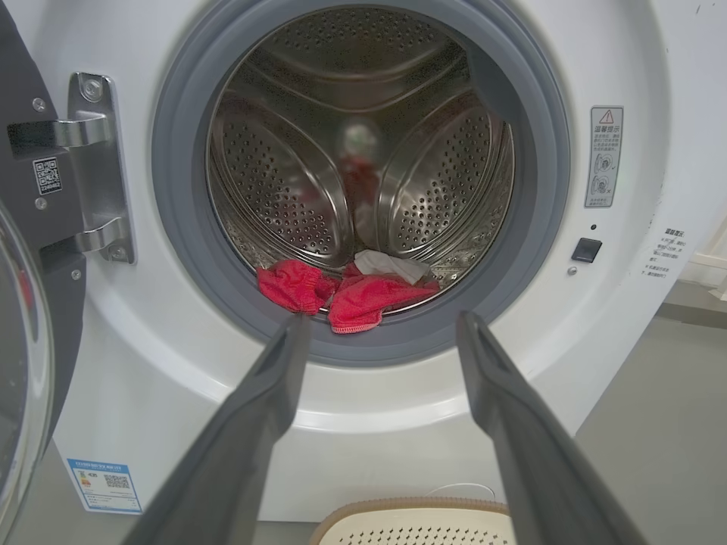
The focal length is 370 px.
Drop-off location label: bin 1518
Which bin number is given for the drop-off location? bin 1518
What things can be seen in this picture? washing machine, red cloths, whitish cloth, gripper fingers, basket
The clothes @ x=344, y=291 further away than the spot at pixel x=226, y=239? yes
How far does the spot at pixel x=438, y=494 lie from the point of view of this shot? No need to be exact. approx. 46 centimeters
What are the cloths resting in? a metal washing machine drum
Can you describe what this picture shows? A gripper is in front of an open white front-loading machine with a few red and whitish cloths at the bottom of its metal drum.
